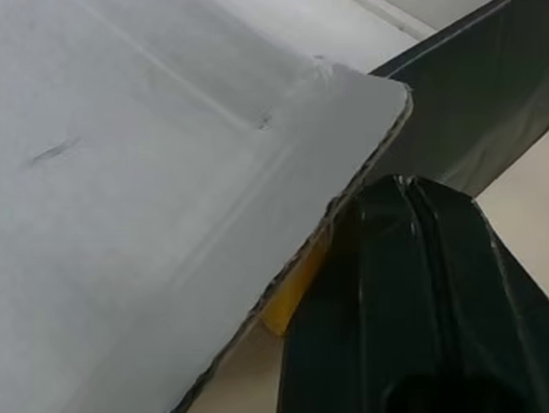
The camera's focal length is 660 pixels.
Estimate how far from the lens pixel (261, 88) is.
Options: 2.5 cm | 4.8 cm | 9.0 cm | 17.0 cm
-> 9.0 cm
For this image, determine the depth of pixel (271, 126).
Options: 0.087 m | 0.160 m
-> 0.087 m
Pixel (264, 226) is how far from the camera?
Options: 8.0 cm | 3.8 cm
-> 8.0 cm
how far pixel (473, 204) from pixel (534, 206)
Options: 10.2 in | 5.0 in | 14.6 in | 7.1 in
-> 5.0 in
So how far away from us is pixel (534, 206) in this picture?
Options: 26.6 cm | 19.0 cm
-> 19.0 cm
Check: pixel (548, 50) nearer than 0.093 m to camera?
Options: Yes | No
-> No
